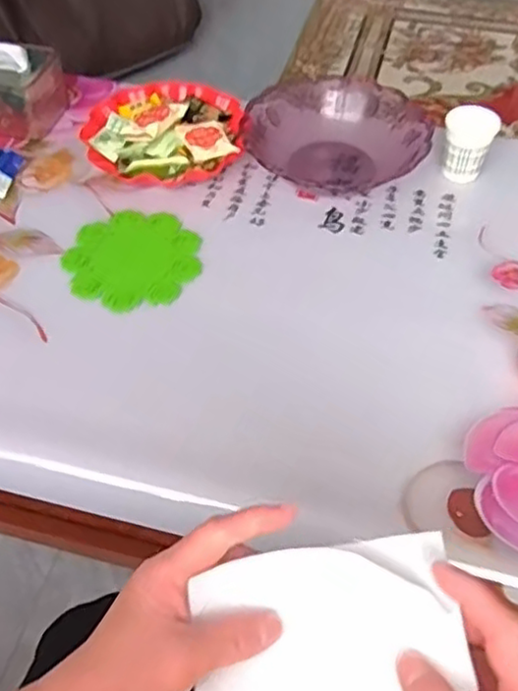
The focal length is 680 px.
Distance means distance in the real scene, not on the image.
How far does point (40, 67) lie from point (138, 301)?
435 mm

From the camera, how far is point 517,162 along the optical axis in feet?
3.461

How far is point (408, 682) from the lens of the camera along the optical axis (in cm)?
33.9

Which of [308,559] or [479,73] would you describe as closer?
[308,559]

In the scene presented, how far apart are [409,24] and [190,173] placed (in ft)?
4.966

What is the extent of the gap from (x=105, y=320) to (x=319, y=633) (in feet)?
1.691

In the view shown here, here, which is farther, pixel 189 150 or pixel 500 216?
pixel 500 216

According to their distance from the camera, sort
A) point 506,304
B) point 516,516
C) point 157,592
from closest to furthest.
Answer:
point 157,592
point 516,516
point 506,304

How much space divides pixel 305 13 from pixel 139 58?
2.307 ft

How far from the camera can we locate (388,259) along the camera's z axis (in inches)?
34.43

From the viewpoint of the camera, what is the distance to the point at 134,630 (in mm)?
331

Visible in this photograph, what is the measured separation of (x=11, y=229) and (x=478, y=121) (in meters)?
0.632

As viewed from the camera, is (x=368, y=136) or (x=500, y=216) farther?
(x=500, y=216)

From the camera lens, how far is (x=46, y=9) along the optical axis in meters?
1.657

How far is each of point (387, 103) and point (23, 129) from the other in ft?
1.757

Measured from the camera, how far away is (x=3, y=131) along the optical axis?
41.28 inches

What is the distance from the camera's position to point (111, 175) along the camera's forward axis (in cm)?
95.6

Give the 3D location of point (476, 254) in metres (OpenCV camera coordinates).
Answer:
(0.275, -0.116, 0.872)

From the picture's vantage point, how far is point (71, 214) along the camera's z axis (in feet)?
2.934

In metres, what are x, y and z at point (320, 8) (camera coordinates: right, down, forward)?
(0.195, -1.068, 2.174)

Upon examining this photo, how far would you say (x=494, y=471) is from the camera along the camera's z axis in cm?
67.7

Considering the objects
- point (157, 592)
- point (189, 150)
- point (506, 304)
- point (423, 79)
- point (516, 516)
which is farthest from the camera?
point (423, 79)

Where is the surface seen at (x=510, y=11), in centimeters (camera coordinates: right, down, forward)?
(80.9, -107.6, 222.1)
